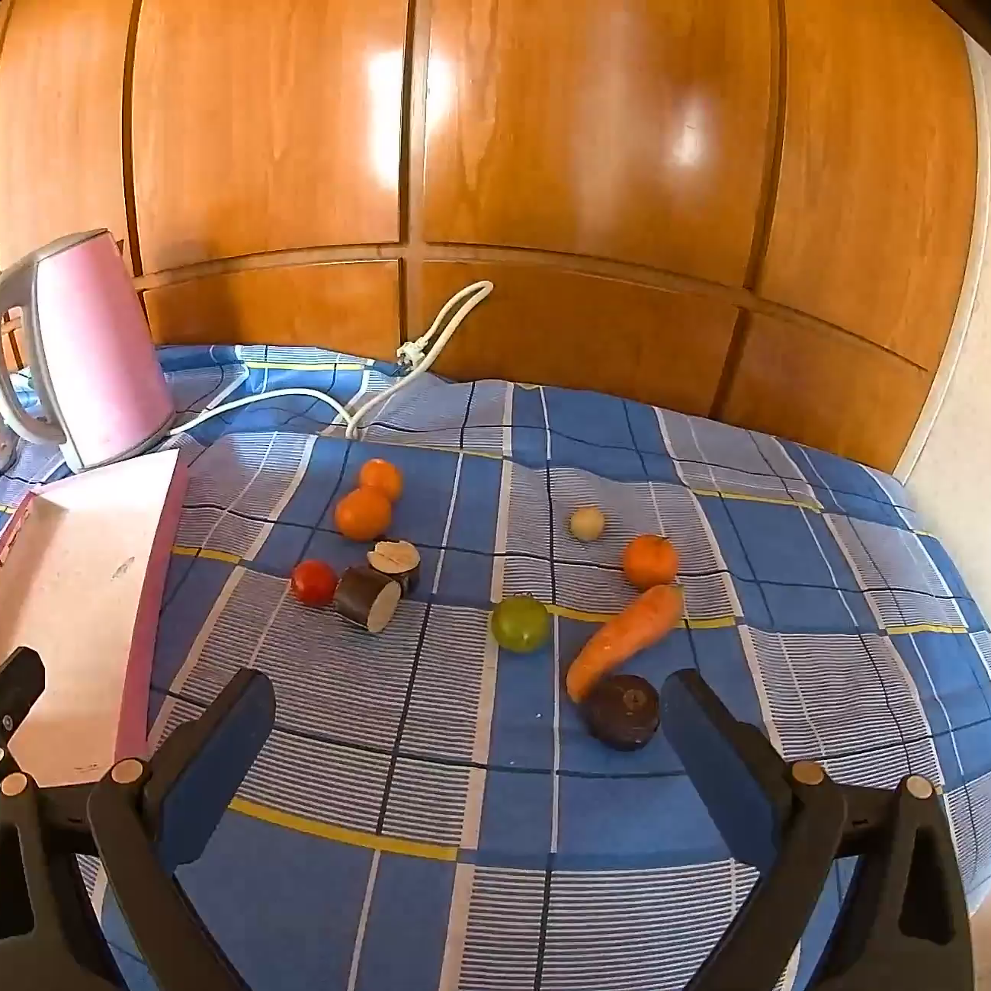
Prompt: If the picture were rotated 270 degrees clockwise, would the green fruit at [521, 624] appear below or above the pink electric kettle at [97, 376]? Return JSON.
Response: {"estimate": "above"}

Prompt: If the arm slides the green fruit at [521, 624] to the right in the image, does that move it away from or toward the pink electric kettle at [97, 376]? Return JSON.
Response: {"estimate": "away from"}

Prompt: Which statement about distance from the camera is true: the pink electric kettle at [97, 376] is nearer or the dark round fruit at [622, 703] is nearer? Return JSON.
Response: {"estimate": "the dark round fruit is nearer"}

